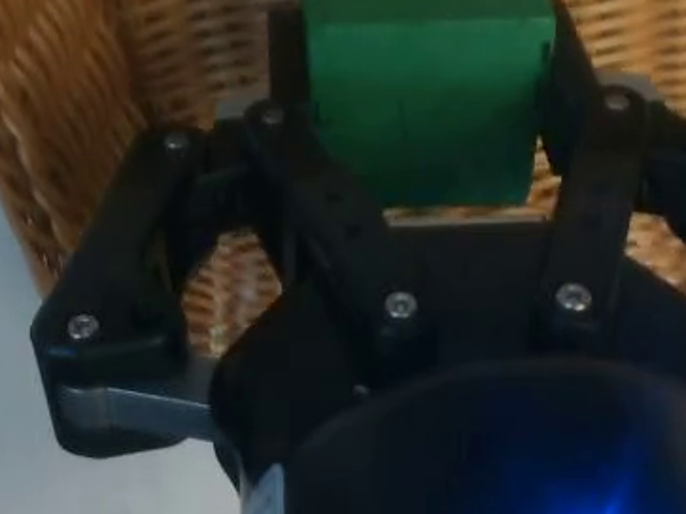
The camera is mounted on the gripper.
Can you tell me which is farther away, pixel [16, 418] or pixel [50, 55]? Tell me briefly. Pixel [16, 418] is further away.
Say the depth of pixel [603, 12]. (in inches) Tell me briefly. 12.4 inches from the camera.
Say the depth of pixel [91, 14]. (in inches) Tell me briefly. I'd say 11.5 inches.
